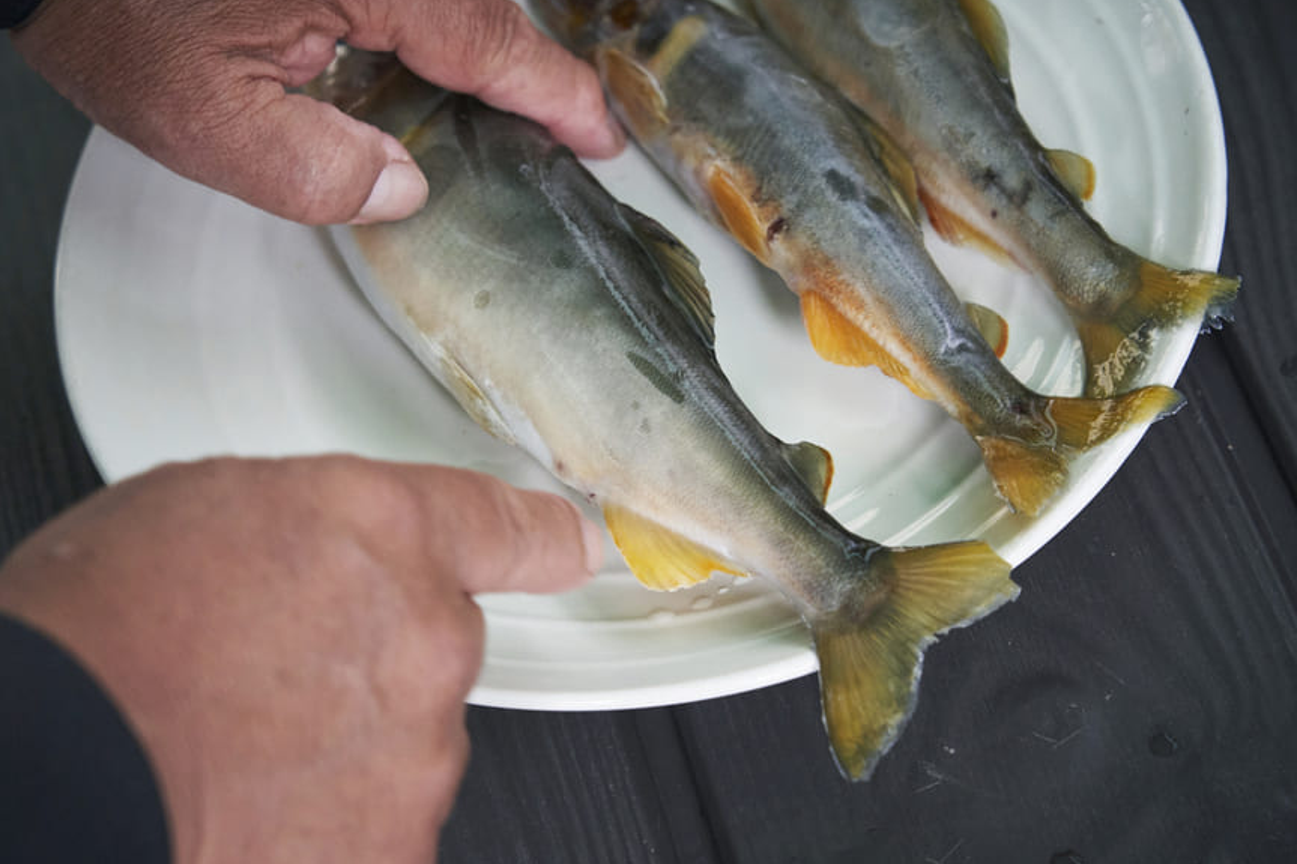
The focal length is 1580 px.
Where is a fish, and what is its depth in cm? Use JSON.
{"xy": [646, 404], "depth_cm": 37.7}
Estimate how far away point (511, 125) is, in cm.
42.3
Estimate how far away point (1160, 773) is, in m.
0.382
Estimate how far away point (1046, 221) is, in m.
0.407
